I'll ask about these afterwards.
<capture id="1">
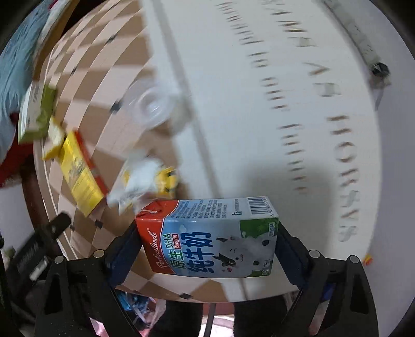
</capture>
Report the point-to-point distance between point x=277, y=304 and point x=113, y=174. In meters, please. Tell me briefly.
I get 0.478 m.
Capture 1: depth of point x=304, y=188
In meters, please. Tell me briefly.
I'd estimate 0.123 m.
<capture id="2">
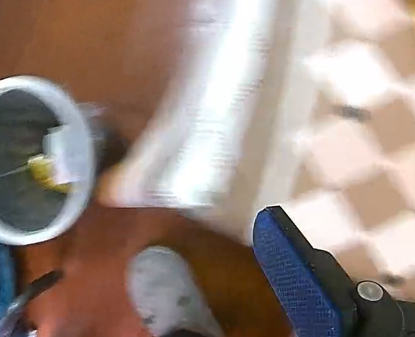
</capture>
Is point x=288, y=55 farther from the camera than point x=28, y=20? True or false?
false
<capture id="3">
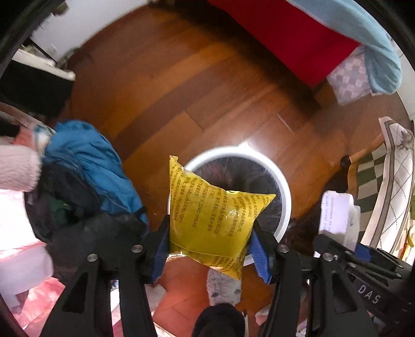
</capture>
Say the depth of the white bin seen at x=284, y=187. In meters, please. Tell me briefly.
It's about 0.292 m away.
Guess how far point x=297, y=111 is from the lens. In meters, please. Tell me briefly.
It's 0.585 m away.
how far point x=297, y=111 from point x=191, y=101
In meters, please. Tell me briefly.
~0.464 m
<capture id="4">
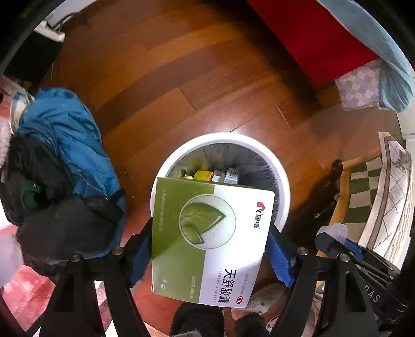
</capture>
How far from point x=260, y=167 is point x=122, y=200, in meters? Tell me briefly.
approx 0.367 m
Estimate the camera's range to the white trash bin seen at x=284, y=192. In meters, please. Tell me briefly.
Depth: 0.265 m.
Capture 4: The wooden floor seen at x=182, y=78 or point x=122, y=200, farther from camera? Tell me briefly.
That would be the wooden floor seen at x=182, y=78.
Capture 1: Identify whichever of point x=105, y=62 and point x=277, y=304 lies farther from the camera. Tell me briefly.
Point x=277, y=304 is the more distant one.
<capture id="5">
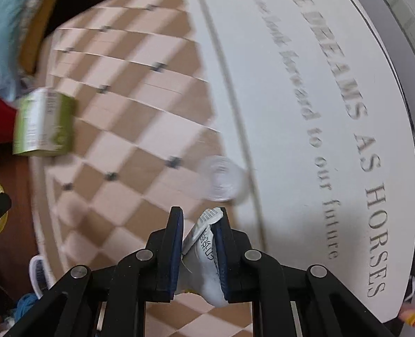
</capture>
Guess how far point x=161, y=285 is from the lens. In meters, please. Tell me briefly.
It's about 0.062 m away.
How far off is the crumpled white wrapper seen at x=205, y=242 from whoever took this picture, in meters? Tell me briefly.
Maybe 0.104 m.
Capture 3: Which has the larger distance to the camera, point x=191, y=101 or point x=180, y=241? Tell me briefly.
Looks like point x=191, y=101.
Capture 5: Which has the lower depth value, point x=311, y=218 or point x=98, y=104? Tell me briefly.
It's point x=311, y=218.
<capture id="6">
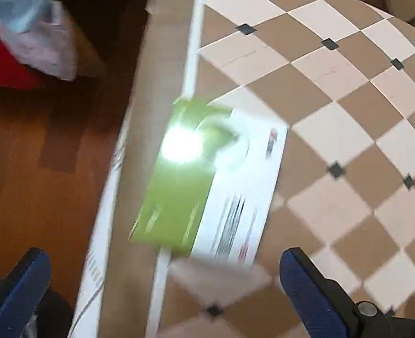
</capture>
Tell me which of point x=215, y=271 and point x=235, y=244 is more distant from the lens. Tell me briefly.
That's point x=215, y=271.
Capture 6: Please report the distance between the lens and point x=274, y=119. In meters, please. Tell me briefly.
I'd say 0.215 m.
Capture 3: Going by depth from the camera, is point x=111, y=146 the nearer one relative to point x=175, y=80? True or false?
true
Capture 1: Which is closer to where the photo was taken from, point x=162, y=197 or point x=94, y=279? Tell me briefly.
Point x=94, y=279 is nearer.
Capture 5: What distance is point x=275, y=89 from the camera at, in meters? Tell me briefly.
I'd say 0.210 m.
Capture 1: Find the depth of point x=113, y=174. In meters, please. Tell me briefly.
Depth: 0.150 m.
